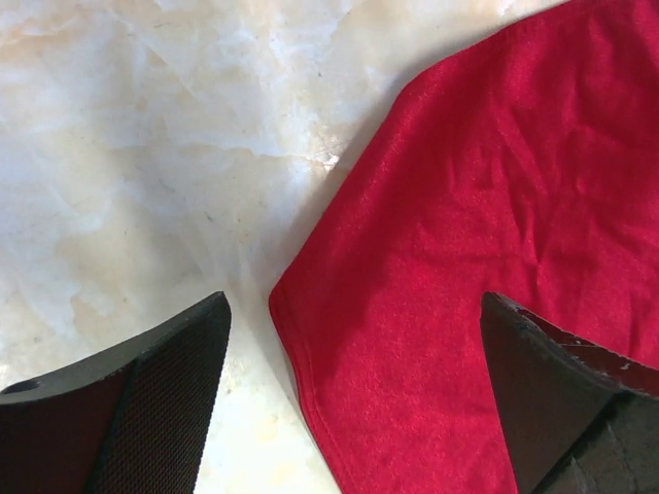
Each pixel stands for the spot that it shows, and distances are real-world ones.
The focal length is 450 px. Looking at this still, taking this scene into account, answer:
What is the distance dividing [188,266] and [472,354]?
0.138m

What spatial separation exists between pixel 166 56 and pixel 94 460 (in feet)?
0.388

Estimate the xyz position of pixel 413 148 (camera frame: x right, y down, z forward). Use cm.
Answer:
(3.4, -3.9, 17.7)

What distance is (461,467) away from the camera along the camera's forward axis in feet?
0.738

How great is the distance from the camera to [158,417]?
9.6 centimetres

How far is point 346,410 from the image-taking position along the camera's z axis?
0.194m

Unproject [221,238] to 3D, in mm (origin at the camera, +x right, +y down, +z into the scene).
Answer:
(-38, -3, 160)

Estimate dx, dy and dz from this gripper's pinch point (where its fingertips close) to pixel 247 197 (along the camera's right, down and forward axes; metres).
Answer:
(-0.038, -0.037, 0.011)

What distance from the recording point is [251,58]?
151mm

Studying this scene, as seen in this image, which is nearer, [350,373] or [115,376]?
[115,376]

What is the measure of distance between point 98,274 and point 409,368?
0.132m

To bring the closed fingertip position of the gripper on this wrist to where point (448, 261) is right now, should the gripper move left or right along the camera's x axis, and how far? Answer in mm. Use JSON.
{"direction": "right", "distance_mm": 45}

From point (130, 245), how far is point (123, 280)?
12 millimetres

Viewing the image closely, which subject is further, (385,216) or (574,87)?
(574,87)

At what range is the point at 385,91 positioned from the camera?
0.556 feet

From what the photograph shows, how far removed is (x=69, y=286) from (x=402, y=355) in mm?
132

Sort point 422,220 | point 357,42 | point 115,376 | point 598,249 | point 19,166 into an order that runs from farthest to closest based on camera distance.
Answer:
point 598,249
point 422,220
point 357,42
point 19,166
point 115,376

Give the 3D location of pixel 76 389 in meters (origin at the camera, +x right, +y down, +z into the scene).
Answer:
(-0.040, 0.023, 0.073)

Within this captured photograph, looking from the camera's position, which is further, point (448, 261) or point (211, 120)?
point (448, 261)

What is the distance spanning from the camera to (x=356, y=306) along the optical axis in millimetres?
185

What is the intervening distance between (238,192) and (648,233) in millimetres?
226

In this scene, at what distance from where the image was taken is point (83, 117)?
13.9cm

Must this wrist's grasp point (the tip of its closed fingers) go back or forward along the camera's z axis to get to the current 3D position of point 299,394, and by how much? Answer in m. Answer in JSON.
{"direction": "forward", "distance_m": 0.034}

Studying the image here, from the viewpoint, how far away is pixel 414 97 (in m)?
0.172

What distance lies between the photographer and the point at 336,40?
0.159 metres

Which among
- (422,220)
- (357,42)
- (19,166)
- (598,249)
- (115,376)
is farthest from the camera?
(598,249)

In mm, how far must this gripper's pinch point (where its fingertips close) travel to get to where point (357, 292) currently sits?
35
